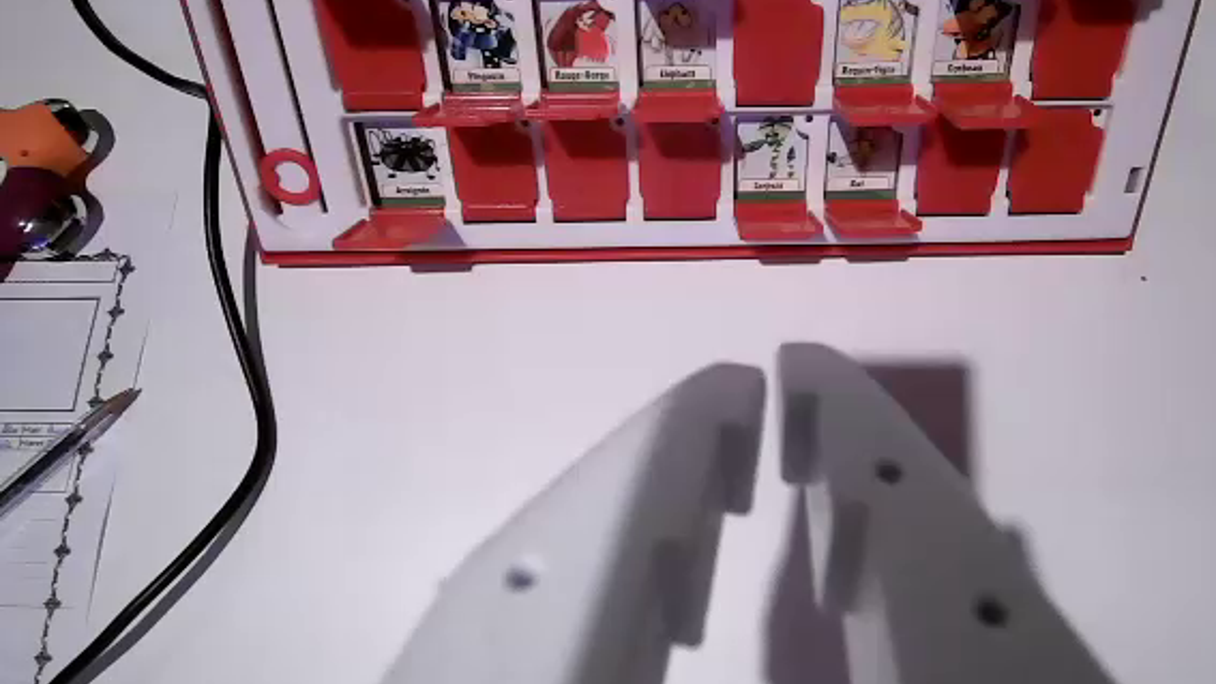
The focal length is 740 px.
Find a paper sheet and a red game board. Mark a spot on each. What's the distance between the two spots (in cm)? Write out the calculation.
Paper sheet: pixel (54, 374), depth ≈ 26.7 cm
Red game board: pixel (687, 245), depth ≈ 27.4 cm
Gap in the image plane ≈ 23.2 cm
Depth gap = 27.4 - 26.7 = 0.7 cm
Distance = √(gap in the image plane² + depth gap²) = √(23.2² + 0.7²) = 23.2 cm
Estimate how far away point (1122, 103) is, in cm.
24.7
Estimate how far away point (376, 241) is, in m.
0.256
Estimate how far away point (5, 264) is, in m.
0.282
